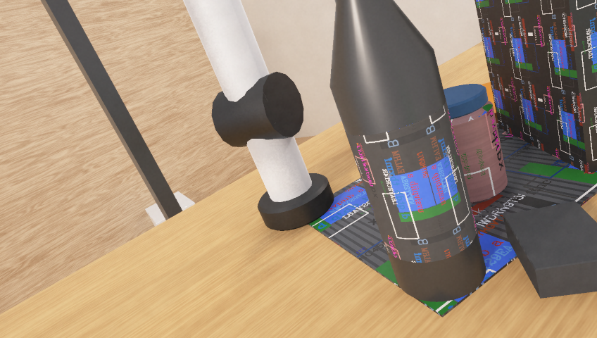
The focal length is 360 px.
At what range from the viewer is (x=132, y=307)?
0.46 m

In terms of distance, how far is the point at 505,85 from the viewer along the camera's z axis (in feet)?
1.55

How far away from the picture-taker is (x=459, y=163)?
266 millimetres

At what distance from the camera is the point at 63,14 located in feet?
4.02

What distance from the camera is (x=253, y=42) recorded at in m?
0.44

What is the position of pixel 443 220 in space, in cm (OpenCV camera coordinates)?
(10.6, 3.8, 26.3)

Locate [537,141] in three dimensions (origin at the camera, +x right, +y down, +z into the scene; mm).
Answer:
(291, -34, 441)

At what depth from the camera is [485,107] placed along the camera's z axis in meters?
0.36

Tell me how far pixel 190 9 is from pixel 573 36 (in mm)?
390

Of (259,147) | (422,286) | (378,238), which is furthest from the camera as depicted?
(259,147)

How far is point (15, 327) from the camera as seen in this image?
534 millimetres

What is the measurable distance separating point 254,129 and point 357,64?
235 mm

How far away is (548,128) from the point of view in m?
0.41

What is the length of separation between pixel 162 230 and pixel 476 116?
0.56m

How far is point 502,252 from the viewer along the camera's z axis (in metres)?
0.31

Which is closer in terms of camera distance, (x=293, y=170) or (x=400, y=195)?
(x=400, y=195)

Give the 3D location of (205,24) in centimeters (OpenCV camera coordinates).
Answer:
(-10.7, -16.8, 42.0)

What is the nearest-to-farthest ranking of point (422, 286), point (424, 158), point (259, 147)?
point (424, 158)
point (422, 286)
point (259, 147)

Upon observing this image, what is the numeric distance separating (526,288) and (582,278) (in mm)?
38

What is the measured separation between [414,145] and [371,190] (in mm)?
53

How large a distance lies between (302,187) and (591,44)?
1.107 feet

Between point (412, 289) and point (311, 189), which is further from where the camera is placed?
point (311, 189)

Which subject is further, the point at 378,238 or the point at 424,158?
the point at 378,238
